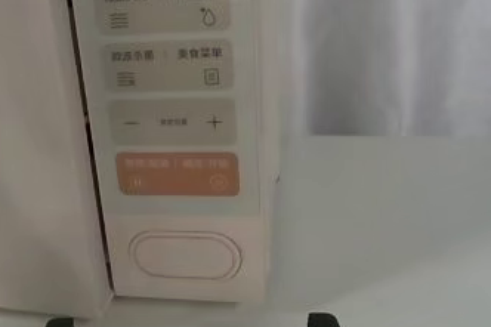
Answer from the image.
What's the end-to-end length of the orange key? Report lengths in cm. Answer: 5.8 centimetres
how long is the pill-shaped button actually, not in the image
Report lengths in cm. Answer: 5.6 centimetres
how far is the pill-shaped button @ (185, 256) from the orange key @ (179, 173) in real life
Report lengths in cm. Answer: 4.7 centimetres
